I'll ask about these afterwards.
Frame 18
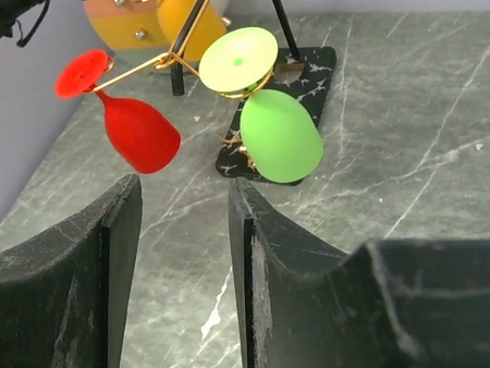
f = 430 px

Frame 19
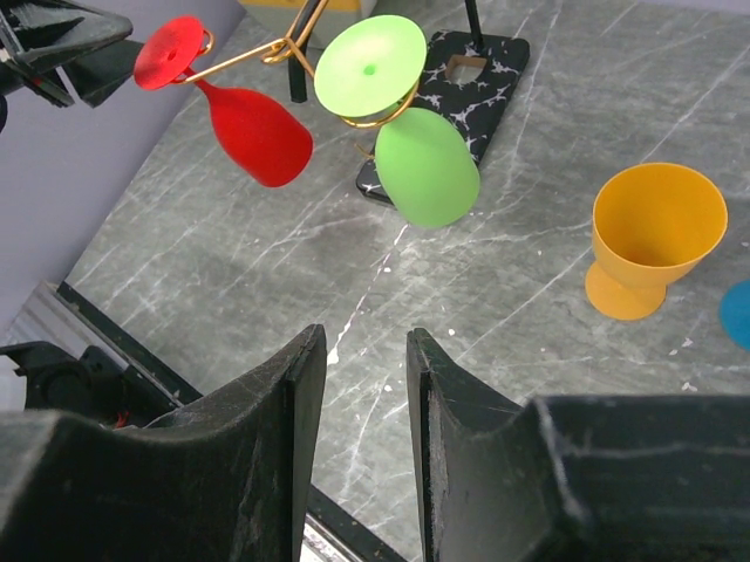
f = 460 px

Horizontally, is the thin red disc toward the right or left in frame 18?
left

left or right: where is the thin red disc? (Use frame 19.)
left

